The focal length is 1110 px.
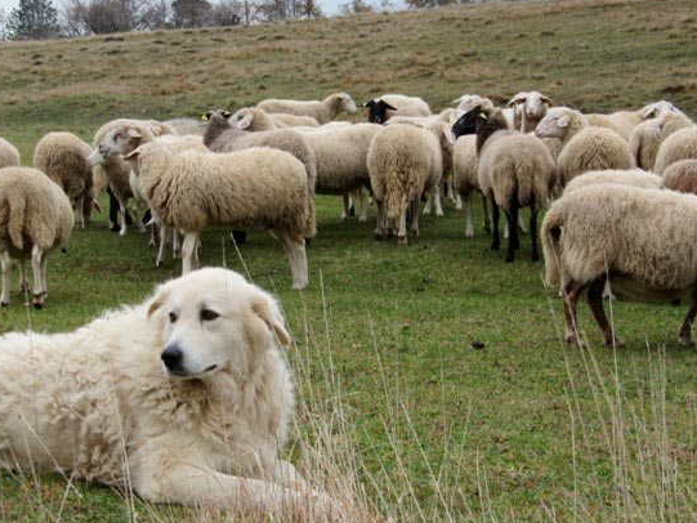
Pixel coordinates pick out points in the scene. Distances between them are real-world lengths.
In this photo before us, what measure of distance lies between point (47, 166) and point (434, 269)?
22.5 ft

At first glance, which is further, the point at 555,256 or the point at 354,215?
the point at 354,215

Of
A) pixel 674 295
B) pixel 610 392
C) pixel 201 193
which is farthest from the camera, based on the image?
pixel 201 193

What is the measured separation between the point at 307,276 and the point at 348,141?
444 cm

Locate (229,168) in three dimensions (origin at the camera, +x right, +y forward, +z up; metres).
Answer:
(-1.41, 13.27, 1.11)

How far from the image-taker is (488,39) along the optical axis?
4389 centimetres

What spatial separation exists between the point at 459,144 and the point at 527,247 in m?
2.72

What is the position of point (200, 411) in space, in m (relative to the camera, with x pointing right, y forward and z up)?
(-0.77, 5.76, -0.78)

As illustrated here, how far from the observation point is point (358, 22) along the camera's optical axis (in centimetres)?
5396

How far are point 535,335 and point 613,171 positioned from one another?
245 cm

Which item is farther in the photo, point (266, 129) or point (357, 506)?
point (266, 129)

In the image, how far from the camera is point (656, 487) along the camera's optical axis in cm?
409

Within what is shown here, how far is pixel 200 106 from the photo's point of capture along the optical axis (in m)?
36.5

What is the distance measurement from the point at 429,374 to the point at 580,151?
720 cm

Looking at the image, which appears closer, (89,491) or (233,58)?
(89,491)

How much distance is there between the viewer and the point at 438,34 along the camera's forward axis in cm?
4650

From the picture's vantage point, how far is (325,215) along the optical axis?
67.1ft

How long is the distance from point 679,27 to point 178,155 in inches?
1255

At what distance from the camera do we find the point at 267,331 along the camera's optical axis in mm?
5747

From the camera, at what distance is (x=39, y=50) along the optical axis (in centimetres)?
5107

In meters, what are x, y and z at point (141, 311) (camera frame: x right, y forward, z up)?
(-1.15, 6.16, -0.28)

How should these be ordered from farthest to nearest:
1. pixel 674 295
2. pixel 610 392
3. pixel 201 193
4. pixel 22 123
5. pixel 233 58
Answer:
pixel 233 58 → pixel 22 123 → pixel 201 193 → pixel 674 295 → pixel 610 392

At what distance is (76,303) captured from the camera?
1258 cm
